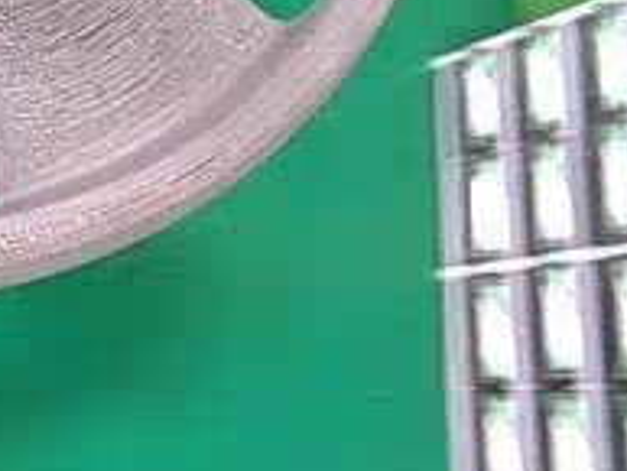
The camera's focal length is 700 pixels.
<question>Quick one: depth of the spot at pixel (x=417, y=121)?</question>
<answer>approx. 50.0cm</answer>
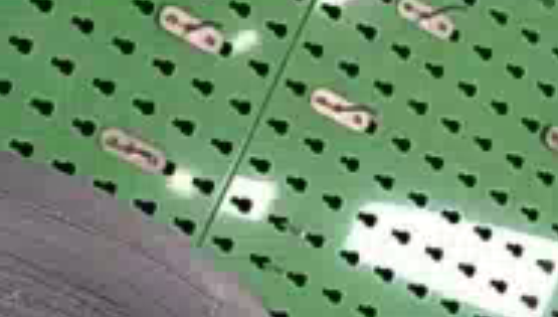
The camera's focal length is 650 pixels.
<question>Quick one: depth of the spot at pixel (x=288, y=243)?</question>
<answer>approx. 67.1cm</answer>
